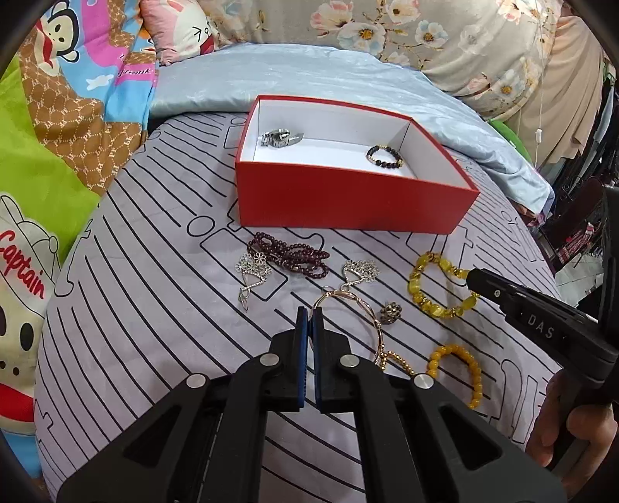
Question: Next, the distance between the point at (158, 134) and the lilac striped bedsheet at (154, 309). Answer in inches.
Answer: 11.9 inches

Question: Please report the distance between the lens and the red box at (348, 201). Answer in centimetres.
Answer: 19.0 centimetres

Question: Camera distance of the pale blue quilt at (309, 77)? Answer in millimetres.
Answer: 455 millimetres

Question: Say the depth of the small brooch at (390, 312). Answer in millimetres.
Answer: 166 millimetres

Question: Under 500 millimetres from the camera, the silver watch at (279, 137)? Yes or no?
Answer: yes

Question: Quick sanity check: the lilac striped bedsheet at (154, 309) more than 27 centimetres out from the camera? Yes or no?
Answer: no

